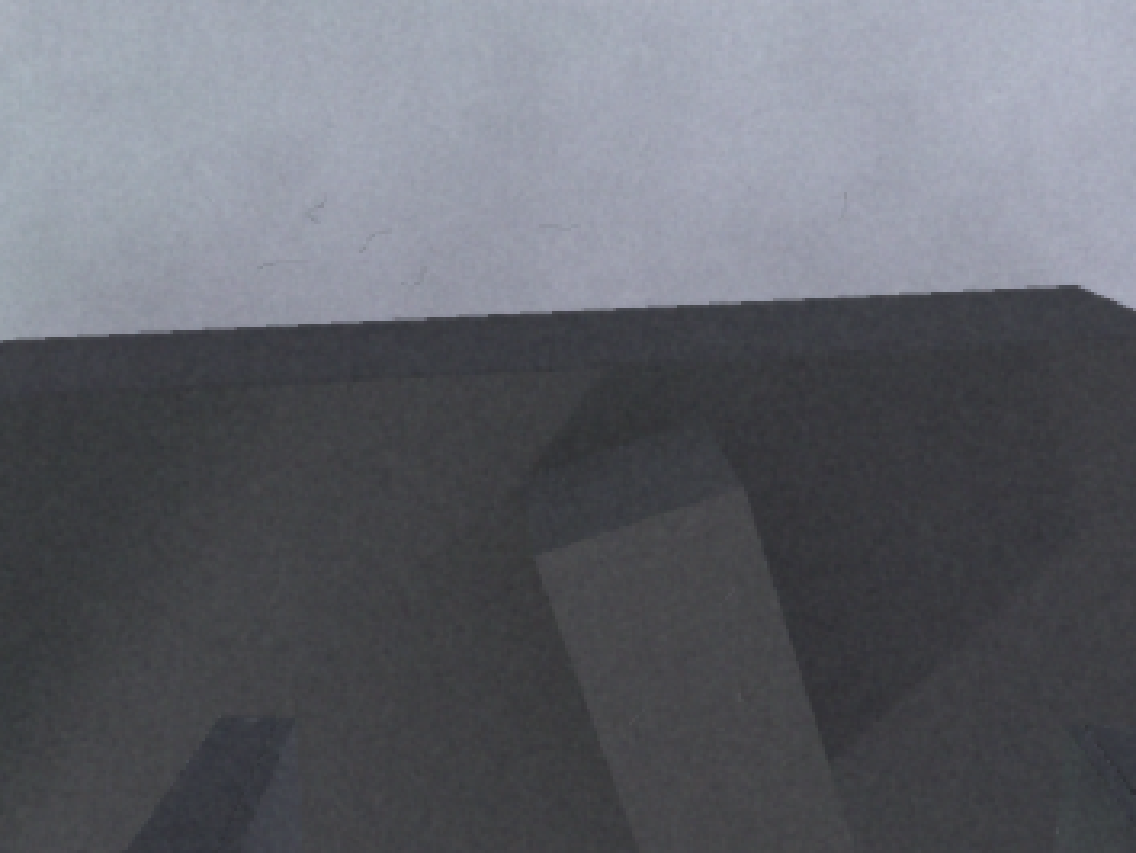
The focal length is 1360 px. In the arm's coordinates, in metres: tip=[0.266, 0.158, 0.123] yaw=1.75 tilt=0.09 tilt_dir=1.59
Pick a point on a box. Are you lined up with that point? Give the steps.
Box: pixel (434, 642)
Going straight down, the gripper lands at: (626, 619)
Gap right in the image ≈ -0.029 m
Gap up in the image ≈ -0.019 m
Image right, in the arm's axes = (cos(yaw), sin(yaw)) = (cos(1.75), sin(1.75)) = (-0.178, 0.984)
Image up, in the arm's axes = (-sin(yaw), cos(yaw)) = (-0.984, -0.178)
Move = gap right * image right + gap up * image up = -0.029 * (-0.178, 0.984) + (-0.019) * (-0.984, -0.178) = (0.024, -0.025) m
Goal = tip + move = (0.266, 0.158) + (0.024, -0.025) = (0.290, 0.133) m
Length of the move = sqrt(0.024^2 + (-0.025)^2) = 0.035 m
Lined up (within 0.02 m)? 0.035 >= 0.02, so no
